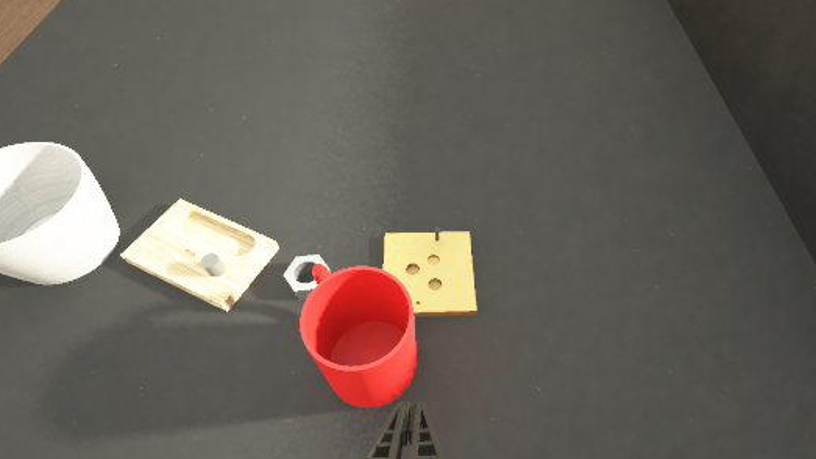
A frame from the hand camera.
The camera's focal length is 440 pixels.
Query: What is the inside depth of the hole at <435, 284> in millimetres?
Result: 8
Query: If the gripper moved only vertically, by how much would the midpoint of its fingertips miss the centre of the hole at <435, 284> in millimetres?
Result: 170
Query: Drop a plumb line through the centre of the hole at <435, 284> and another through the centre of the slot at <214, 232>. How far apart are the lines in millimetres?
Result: 237
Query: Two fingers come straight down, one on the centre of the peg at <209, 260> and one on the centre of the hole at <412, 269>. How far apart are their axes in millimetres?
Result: 192
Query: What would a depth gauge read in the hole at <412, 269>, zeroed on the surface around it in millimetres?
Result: 8
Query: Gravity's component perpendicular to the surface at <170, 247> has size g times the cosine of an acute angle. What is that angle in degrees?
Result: 0
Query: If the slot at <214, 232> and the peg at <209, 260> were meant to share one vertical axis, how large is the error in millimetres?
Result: 47
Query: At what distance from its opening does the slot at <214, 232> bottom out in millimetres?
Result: 10
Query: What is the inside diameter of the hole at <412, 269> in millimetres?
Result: 14
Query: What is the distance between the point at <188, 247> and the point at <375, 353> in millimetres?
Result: 224
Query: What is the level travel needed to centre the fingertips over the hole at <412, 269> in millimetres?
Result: 187
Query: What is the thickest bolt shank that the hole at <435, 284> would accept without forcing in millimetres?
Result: 14
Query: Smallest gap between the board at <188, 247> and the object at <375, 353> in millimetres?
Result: 87
